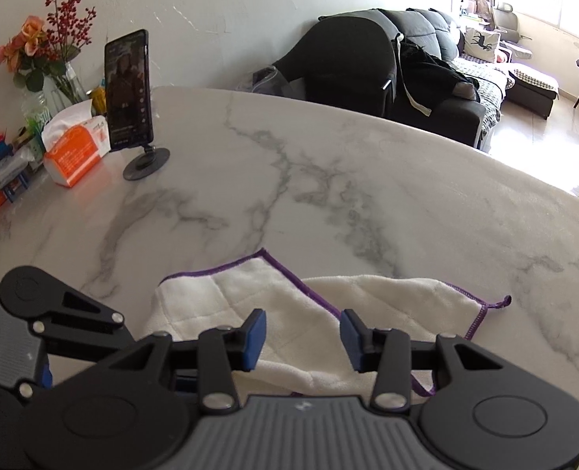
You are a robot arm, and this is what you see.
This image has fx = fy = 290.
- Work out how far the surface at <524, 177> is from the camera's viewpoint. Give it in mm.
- It's roughly 285 mm from the lens.
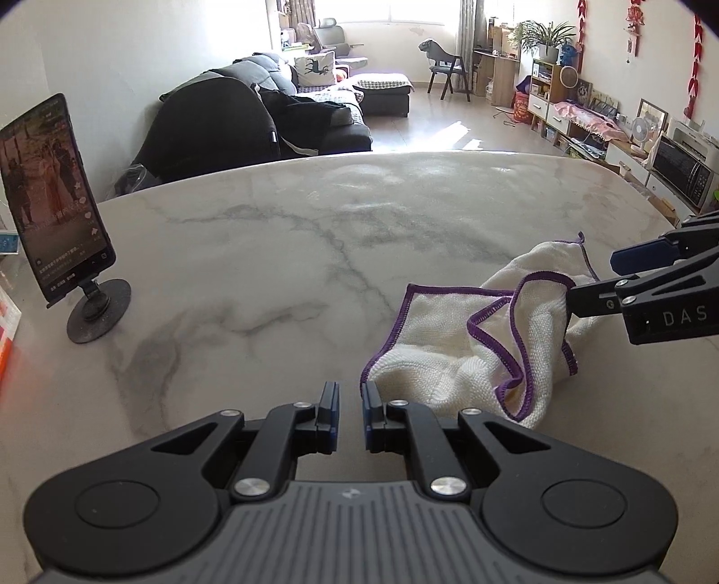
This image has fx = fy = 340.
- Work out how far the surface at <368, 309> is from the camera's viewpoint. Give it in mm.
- It's roughly 238 mm from the lens.
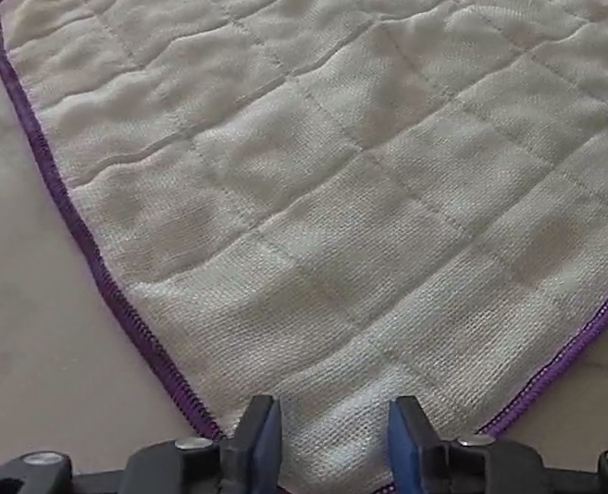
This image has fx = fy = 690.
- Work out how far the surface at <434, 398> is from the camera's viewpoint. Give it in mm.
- It's roughly 172 mm from the lens.
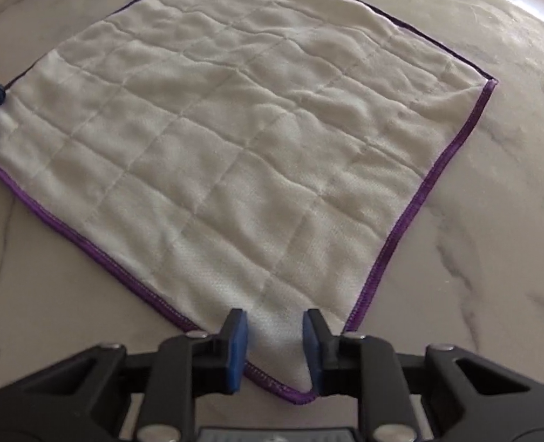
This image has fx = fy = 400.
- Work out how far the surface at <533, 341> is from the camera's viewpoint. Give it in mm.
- It's roughly 172 mm from the lens.
